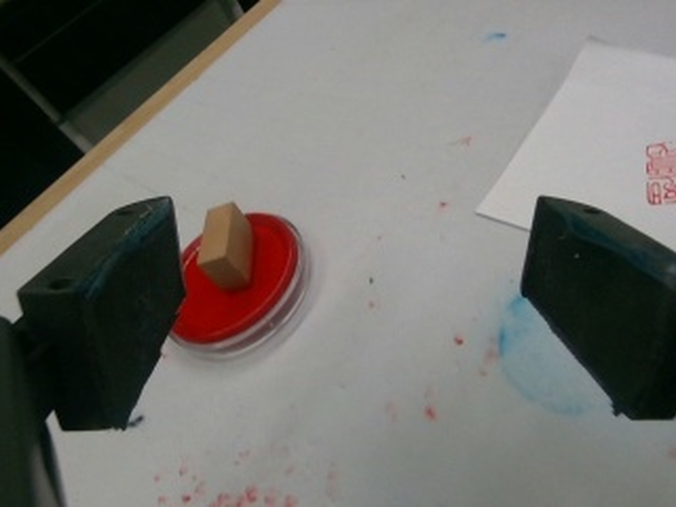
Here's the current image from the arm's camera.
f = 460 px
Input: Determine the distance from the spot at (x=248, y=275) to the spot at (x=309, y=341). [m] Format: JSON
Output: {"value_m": 0.042}
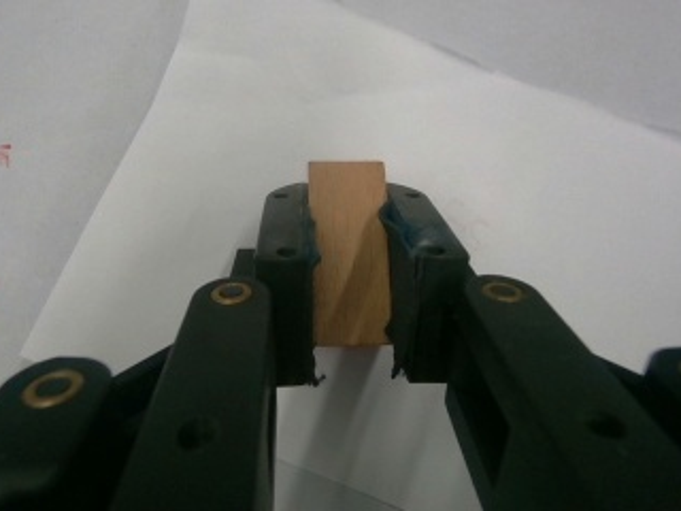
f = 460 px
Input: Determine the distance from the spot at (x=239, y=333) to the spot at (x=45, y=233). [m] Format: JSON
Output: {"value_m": 0.071}
